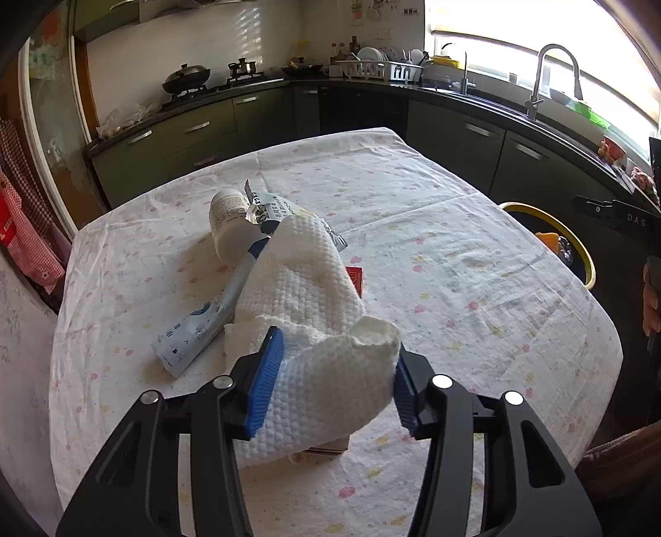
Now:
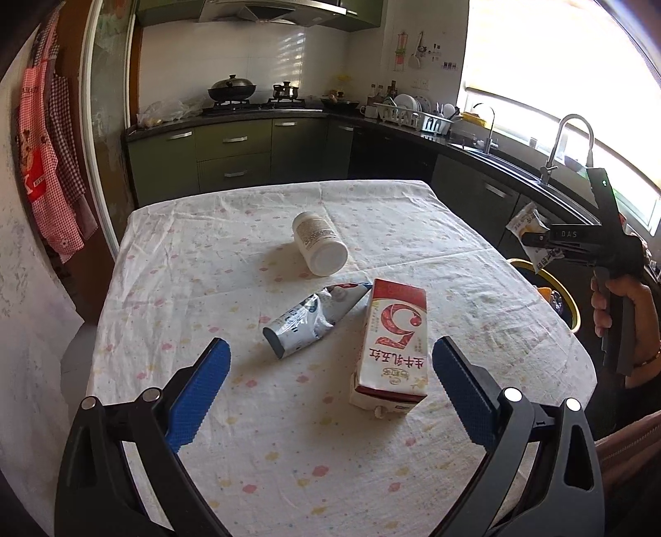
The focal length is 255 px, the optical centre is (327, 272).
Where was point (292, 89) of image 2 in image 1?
[249, 64]
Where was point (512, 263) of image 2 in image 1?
[506, 208]
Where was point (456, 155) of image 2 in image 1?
[431, 99]
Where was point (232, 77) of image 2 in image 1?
[184, 66]
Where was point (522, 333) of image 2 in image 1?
[526, 305]
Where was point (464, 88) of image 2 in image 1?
[429, 31]
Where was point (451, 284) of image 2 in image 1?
[420, 248]
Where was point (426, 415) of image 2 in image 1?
[371, 454]
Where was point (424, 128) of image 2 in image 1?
[393, 77]
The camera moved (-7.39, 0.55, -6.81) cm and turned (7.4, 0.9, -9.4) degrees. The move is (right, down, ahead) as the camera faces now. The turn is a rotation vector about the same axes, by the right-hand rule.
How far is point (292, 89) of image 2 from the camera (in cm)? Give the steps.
In image 1: (249, 64)
Lens distortion: too large to triangulate
Depth by eye ~ 141.9 cm
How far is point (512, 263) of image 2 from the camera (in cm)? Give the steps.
In image 1: (506, 208)
Lens distortion: too large to triangulate
Depth by eye ~ 45.9 cm
